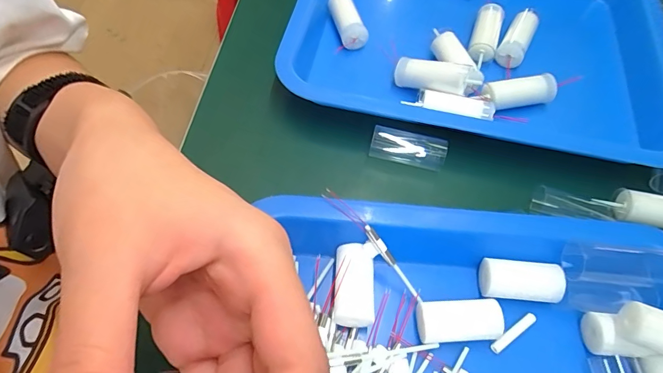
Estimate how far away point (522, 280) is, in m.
0.214
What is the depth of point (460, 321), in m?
0.202
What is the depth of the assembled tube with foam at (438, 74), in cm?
28.3
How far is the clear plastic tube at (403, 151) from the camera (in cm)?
26.9
